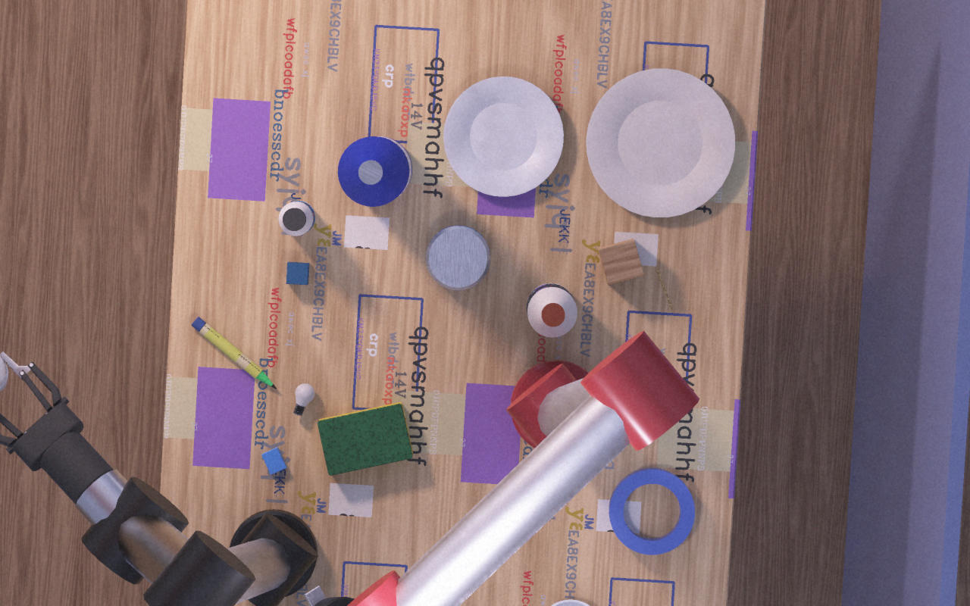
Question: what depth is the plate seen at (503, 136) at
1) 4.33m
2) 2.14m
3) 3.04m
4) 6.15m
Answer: 1) 4.33m

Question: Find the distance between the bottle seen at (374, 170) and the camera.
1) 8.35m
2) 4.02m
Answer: 2) 4.02m

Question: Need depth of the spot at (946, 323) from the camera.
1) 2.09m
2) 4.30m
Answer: 2) 4.30m

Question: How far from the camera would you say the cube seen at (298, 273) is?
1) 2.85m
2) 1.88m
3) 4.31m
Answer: 3) 4.31m

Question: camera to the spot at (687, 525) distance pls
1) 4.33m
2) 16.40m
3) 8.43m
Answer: 1) 4.33m

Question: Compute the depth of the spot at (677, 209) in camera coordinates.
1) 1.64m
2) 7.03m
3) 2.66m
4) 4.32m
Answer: 4) 4.32m

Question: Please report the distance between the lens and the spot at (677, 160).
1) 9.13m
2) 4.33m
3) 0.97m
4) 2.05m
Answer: 2) 4.33m

